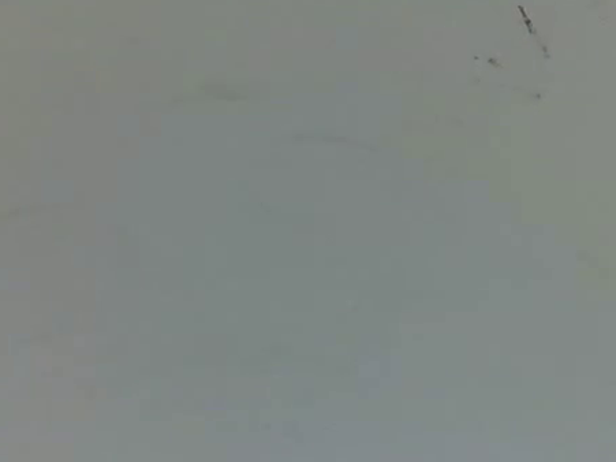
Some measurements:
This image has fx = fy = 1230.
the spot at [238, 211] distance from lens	302 millimetres
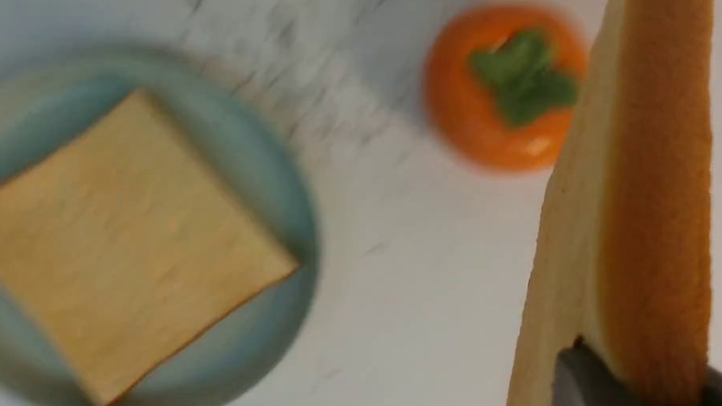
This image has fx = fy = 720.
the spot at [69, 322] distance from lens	315 millimetres
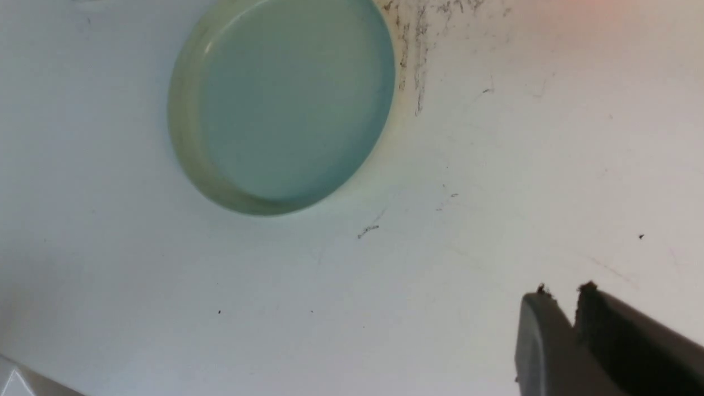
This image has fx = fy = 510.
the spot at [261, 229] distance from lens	382 millimetres
